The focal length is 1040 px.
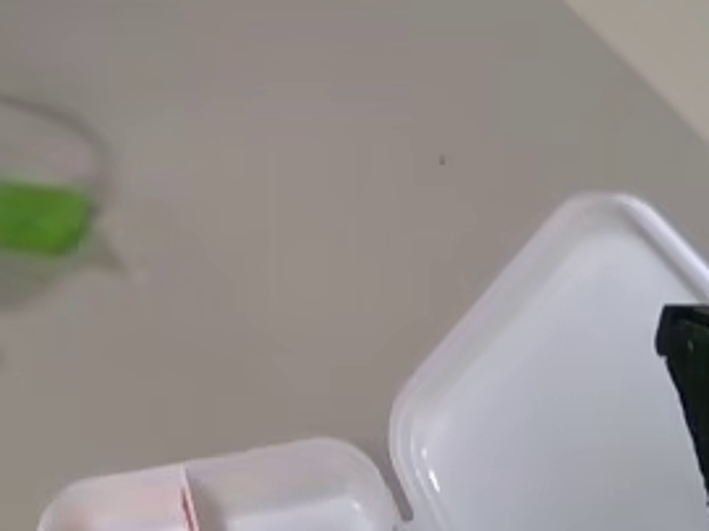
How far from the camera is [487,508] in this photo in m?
0.235

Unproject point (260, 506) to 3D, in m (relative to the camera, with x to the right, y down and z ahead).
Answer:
(-0.024, 0.062, 0.263)

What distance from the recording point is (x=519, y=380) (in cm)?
23.7

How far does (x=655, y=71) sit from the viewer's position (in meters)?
0.467

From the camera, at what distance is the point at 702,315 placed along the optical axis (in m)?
0.102

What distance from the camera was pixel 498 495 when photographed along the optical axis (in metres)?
0.234

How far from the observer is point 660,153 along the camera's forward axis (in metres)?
0.419

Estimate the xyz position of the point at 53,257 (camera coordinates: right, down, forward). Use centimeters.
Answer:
(-10.7, -0.3, 35.6)

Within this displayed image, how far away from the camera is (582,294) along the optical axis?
0.755ft

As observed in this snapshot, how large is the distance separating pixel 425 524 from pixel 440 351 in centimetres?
4.1

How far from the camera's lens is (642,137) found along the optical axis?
0.427 meters

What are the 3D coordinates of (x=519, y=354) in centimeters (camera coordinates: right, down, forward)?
(3.7, 2.0, 24.1)

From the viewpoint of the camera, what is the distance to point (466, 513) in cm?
23.9
